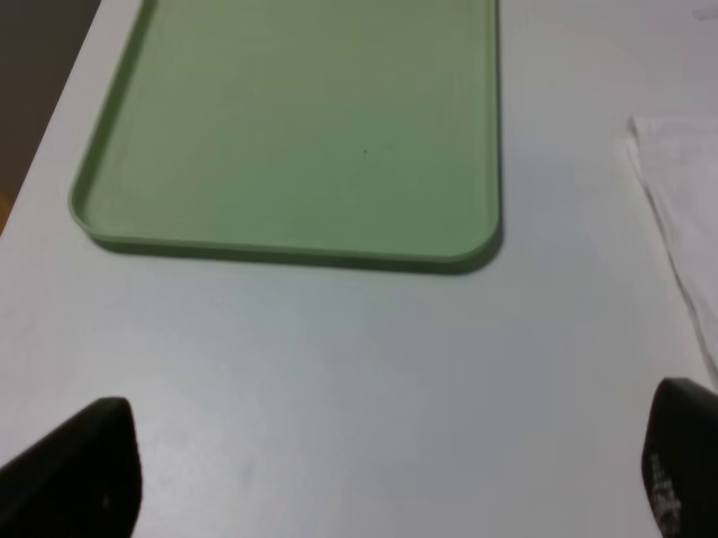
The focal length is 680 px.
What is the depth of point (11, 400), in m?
0.330
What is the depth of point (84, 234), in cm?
38.0
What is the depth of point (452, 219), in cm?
37.5
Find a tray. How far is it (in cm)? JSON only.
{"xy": [303, 123], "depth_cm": 40.9}
